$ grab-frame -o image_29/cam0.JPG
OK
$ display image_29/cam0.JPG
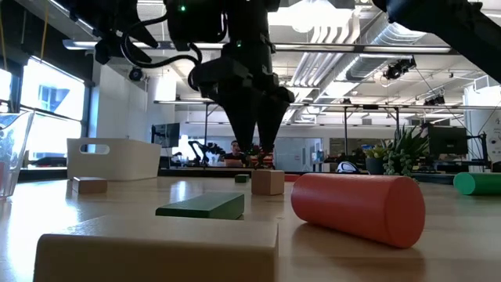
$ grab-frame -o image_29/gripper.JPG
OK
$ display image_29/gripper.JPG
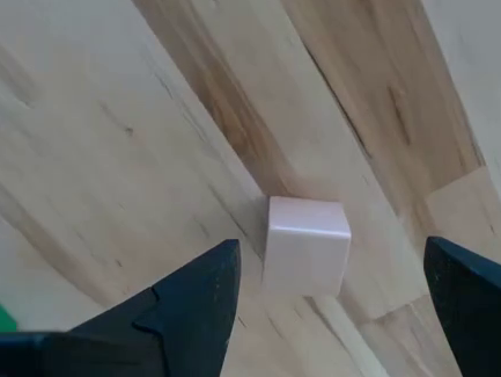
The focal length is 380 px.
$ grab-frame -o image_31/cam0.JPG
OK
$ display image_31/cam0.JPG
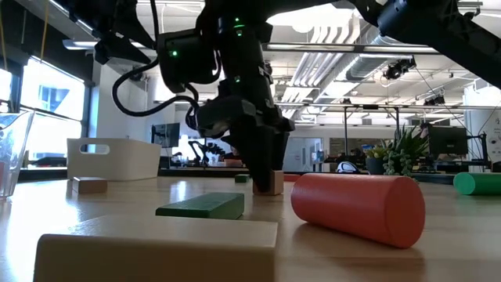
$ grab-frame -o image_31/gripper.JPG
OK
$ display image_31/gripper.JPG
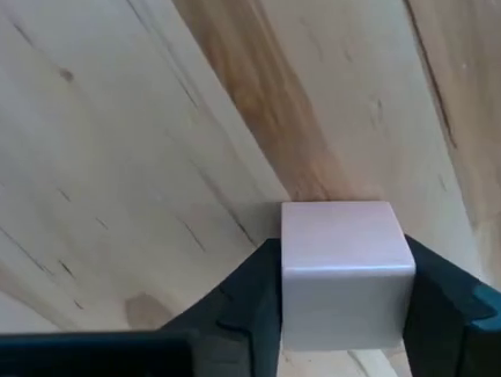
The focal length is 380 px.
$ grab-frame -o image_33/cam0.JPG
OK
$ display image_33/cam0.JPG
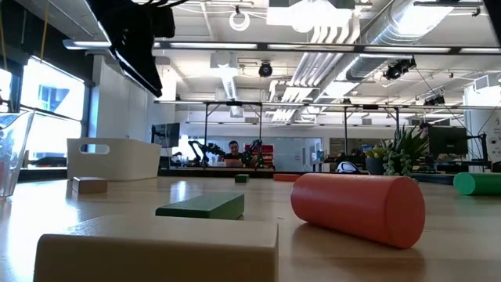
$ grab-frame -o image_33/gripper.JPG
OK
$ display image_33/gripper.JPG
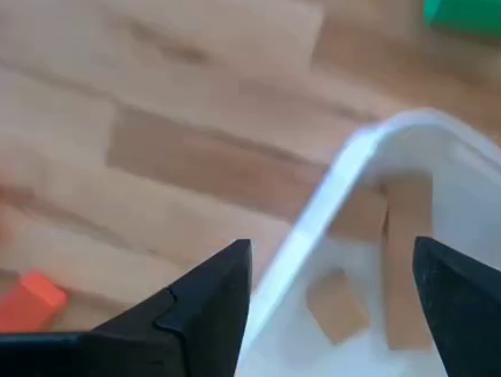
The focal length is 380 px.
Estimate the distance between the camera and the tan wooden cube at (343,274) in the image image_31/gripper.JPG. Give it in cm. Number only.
8.1
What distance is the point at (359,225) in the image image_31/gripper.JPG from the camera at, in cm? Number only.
9.3
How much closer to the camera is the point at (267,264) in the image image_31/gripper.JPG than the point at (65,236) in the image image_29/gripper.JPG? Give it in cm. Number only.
8.8
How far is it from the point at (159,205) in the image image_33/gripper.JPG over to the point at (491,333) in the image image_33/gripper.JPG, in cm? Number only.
21.6
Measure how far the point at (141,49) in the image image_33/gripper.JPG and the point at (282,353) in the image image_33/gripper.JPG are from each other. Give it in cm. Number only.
22.4
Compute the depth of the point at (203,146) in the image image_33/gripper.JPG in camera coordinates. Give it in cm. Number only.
24.4
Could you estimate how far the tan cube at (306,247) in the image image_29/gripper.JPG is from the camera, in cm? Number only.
13.7
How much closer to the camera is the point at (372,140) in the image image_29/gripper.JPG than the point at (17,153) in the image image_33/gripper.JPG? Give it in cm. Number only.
10.5
